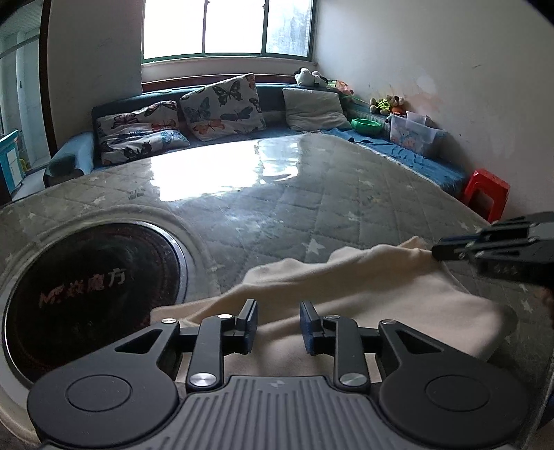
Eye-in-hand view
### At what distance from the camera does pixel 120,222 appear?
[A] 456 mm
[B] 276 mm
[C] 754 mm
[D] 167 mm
B

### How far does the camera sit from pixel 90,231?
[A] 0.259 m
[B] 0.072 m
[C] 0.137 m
A

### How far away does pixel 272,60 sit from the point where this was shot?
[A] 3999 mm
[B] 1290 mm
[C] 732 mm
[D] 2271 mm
D

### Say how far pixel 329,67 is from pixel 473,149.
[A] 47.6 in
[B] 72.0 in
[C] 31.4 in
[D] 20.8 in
B

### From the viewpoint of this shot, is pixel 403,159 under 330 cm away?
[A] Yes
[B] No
A

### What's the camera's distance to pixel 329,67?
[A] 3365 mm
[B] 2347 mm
B

